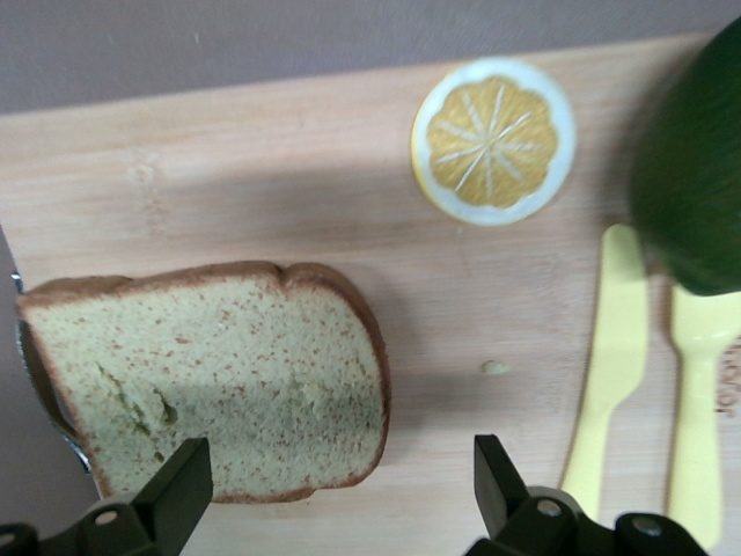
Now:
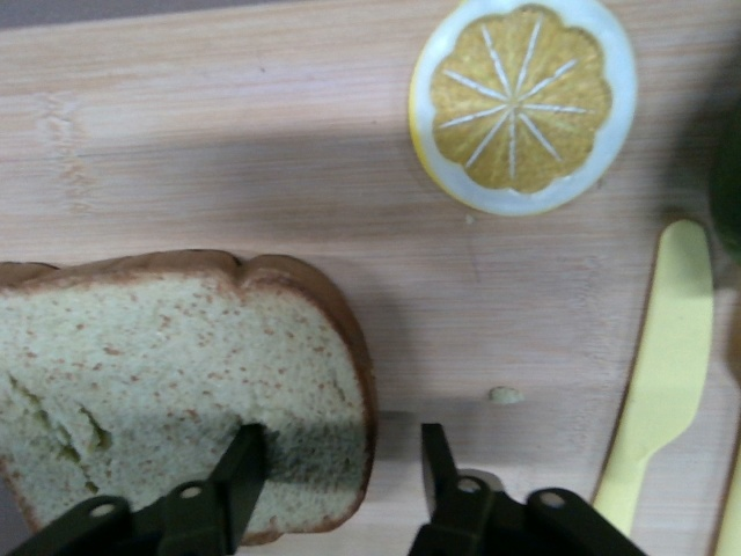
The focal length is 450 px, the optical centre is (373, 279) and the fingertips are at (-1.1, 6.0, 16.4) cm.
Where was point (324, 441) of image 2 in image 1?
[350, 408]
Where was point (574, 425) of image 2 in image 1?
[551, 389]
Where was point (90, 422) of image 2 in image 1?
[161, 400]
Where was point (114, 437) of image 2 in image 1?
[178, 412]
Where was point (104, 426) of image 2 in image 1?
[171, 404]
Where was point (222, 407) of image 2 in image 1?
[266, 383]
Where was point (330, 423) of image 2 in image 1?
[354, 393]
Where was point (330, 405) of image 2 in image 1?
[354, 378]
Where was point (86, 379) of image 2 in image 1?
[159, 364]
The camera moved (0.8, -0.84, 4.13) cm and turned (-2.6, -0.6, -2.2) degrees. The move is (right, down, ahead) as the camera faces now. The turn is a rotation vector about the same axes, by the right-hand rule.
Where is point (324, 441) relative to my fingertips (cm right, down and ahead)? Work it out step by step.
Same point in image 1: (350, 408)
Lens distortion: small
Without the rotation = (350, 408) rotated by (2.6, 0.6, 2.2) degrees = (350, 385)
Shift in y = 385 − 441 = -56 px
Pixels from centre = 385 − 279 = 106 px
Depth = (focal length × move down − pixels from centre × move ahead) ÷ shift = (450 × (-0.84) − 106 × 4.13) ÷ (-56) = (-378 − 437.78) ÷ (-56) = -815.78 ÷ (-56) = 14.6 cm
Right of the camera = (x − centre x) × depth ÷ focal length = (324 − 373) × 14.6 ÷ 450 = -1.6 cm
Down from the camera = (y − centre y) × depth ÷ focal length = (441 − 279) × 14.6 ÷ 450 = 5.3 cm
From the fingertips = (right, down, depth) − fingertips = (-1.6, 5.3, 14.6) − (-1.1, 6.0, 16.4) = (-0.5, -0.7, -1.8) cm
Between the fingers? yes
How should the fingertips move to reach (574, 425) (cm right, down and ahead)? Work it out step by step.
Same point in image 1: (551, 389)
Lens distortion: small
Without the rotation = (551, 389) rotated by (2.6, 0.6, 2.2) degrees = (551, 375)
Shift in y = 375 − 425 = -50 px
Pixels from centre = 375 − 279 = 96 px
Depth = (focal length × move down − pixels from centre × move ahead) ÷ shift = (450 × (-0.84) − 96 × 4.13) ÷ (-50) = (-378 − 396.48) ÷ (-50) = -774.48 ÷ (-50) = 15.5 cm
Right of the camera = (x − centre x) × depth ÷ focal length = (574 − 373) × 15.5 ÷ 450 = 6.9 cm
Down from the camera = (y − centre y) × depth ÷ focal length = (425 − 279) × 15.5 ÷ 450 = 5.0 cm
From the fingertips = (right, down, depth) − fingertips = (6.9, 5.0, 15.5) − (-1.1, 6.0, 16.4) = (8.0, -1.0, -0.9) cm
Between the fingers? no
